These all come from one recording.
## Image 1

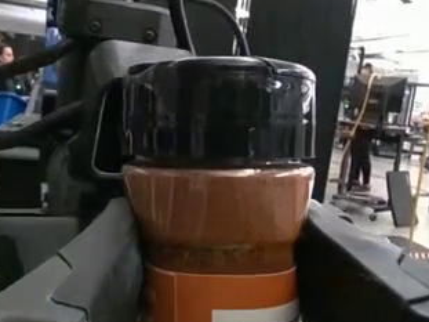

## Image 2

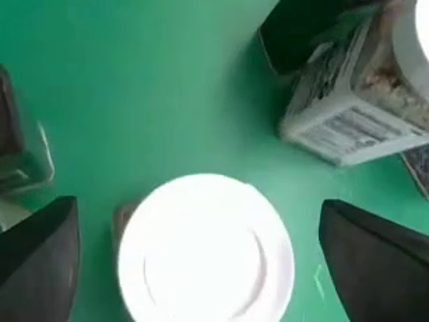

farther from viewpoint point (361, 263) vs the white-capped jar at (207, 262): the white-capped jar at (207, 262)
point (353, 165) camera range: 0.246 m
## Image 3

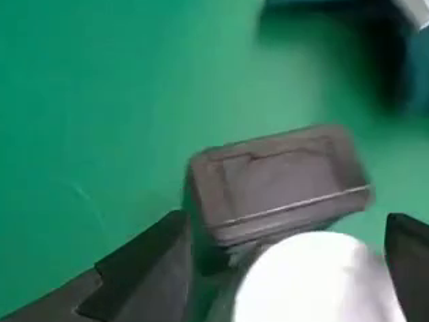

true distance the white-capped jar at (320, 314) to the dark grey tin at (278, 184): 0.047 m
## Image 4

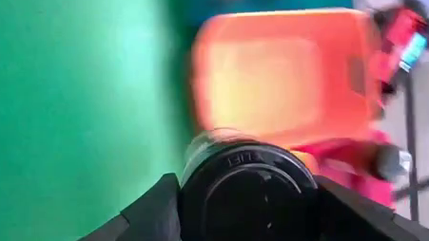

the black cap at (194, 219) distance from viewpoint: 0.090 m
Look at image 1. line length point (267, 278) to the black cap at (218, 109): 0.034 m
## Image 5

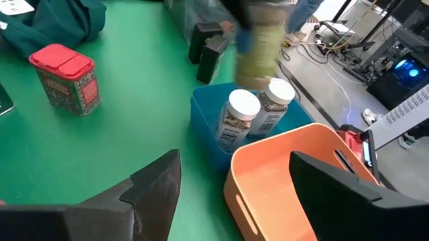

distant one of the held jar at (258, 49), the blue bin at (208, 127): the blue bin
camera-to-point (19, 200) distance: 0.252 m
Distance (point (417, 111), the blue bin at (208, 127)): 1.608 m
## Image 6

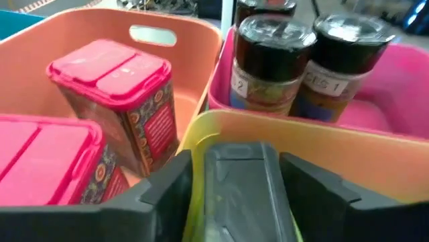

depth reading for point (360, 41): 0.120 m
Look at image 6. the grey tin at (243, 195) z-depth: 0.077 m
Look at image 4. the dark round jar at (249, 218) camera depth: 0.089 m
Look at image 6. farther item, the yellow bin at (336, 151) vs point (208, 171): the yellow bin at (336, 151)
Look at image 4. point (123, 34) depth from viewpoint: 0.317 m
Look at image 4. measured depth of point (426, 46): 1.142 m
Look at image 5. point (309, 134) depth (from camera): 0.358 m
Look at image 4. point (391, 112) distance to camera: 1.689 m
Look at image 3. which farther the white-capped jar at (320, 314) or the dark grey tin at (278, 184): the dark grey tin
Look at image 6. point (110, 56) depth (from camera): 0.134 m
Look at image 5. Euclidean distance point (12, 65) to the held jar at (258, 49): 0.404 m
